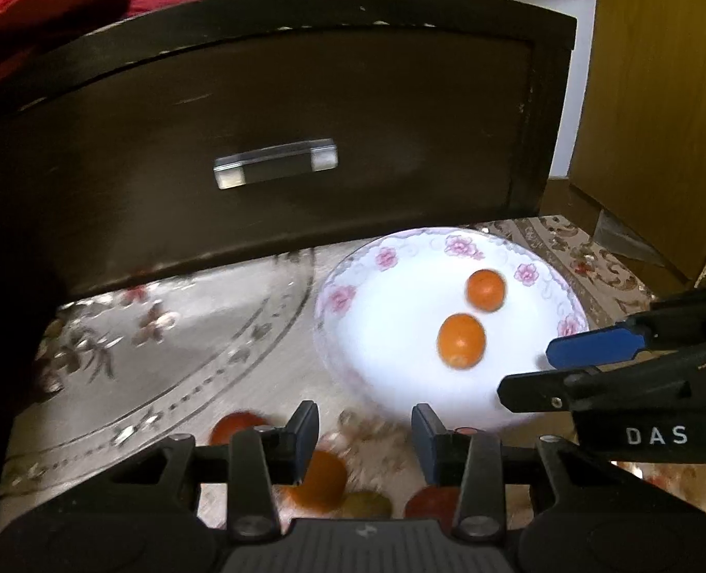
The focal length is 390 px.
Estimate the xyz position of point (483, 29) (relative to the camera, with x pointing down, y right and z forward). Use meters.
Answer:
(-0.208, 0.101, 0.244)

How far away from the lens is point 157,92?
0.727ft

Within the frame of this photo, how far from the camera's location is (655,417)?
3.33 inches

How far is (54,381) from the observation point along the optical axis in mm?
236

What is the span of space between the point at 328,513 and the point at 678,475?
22.3 cm

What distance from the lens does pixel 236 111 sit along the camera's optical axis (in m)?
0.251

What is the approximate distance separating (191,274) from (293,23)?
0.220 meters

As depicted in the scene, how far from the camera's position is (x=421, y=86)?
271 millimetres

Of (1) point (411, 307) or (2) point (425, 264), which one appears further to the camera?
(2) point (425, 264)

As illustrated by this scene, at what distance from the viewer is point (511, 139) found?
31.9cm

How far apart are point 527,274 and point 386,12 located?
8.76 inches

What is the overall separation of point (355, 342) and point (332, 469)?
9.4 centimetres

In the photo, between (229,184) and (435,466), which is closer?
(435,466)

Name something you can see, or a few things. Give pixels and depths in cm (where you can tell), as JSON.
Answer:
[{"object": "metal handle", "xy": [274, 163], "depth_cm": 26.8}, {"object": "yellow wooden cabinet", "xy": [673, 107]}, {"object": "reddish fruit", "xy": [235, 426]}]

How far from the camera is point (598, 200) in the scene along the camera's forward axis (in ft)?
2.486

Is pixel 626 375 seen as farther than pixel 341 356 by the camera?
No

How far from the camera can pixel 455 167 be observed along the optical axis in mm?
327

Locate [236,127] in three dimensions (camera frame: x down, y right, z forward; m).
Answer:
(-0.119, -0.086, 0.259)
